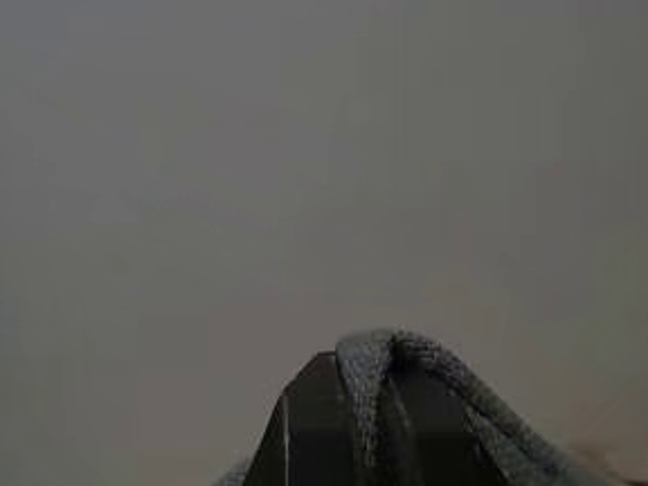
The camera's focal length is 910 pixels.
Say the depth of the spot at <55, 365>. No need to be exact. 0.87 m
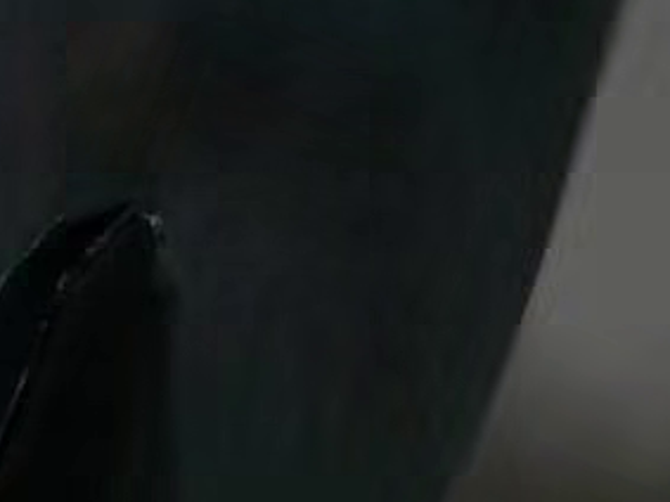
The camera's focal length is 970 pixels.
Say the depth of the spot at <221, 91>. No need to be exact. 0.10 m
